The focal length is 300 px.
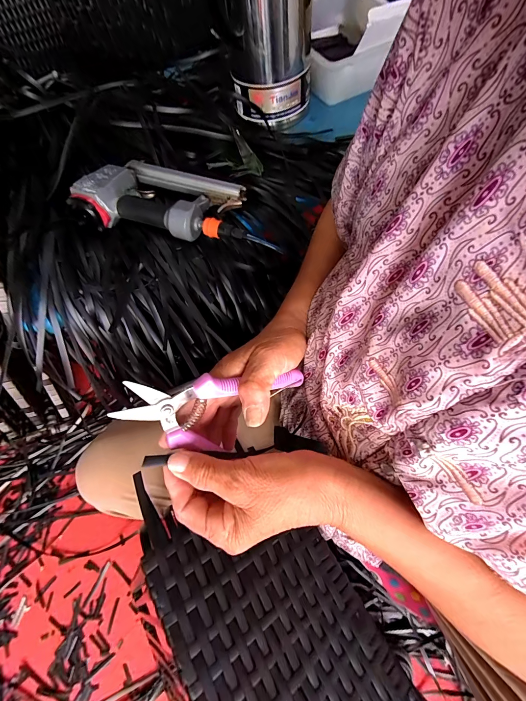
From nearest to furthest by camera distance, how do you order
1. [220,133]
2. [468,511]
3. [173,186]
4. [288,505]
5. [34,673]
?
[468,511]
[288,505]
[173,186]
[220,133]
[34,673]

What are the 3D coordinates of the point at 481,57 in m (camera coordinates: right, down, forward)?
(0.103, -0.139, 0.142)

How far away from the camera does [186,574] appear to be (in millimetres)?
294

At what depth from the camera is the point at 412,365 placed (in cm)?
17.7

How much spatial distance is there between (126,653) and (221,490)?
0.80m

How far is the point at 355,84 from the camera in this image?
591mm

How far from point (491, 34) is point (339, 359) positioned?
0.18m

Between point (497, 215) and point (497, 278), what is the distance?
0.091ft

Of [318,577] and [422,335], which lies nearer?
[422,335]

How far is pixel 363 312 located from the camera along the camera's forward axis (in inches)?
8.59

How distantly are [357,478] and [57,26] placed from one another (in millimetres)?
1640

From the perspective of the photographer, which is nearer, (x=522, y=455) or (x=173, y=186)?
(x=522, y=455)

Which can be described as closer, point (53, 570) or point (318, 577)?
point (318, 577)

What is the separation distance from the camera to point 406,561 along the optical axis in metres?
0.21

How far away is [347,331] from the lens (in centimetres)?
22.5

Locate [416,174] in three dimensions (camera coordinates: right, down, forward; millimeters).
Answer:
(92, -106, 180)

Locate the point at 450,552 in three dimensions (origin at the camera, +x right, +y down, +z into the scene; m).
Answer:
(0.126, 0.136, 0.200)

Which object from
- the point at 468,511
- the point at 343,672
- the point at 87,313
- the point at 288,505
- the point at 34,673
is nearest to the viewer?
the point at 468,511

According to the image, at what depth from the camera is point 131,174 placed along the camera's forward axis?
19.74 inches

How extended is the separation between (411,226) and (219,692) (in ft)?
1.29

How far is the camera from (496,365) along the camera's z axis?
5.55 inches

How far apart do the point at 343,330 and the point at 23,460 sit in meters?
1.05

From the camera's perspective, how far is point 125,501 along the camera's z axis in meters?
0.42
